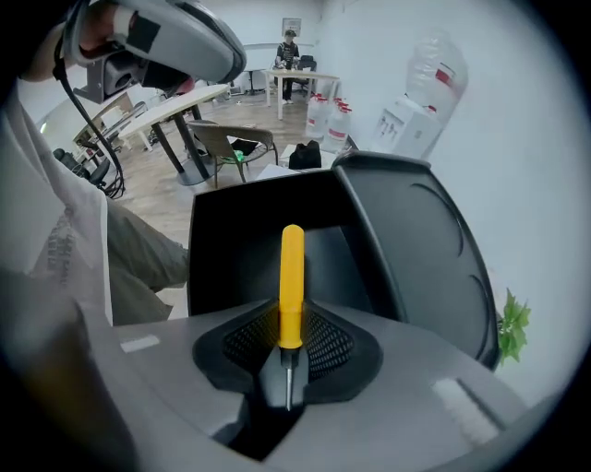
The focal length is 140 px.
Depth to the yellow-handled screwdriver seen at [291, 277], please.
Roughly 104 mm.
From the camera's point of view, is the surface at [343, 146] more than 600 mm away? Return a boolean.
True
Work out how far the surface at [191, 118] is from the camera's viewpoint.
Roughly 1673 mm.
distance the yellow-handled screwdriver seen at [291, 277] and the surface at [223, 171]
Roughly 1479 mm.
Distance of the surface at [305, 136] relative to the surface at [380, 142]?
Roughly 1124 mm.
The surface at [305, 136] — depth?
Roughly 1591 mm.
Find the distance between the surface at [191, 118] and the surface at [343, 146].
Roughly 2555 mm.
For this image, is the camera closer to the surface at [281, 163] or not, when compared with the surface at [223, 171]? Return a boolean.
True
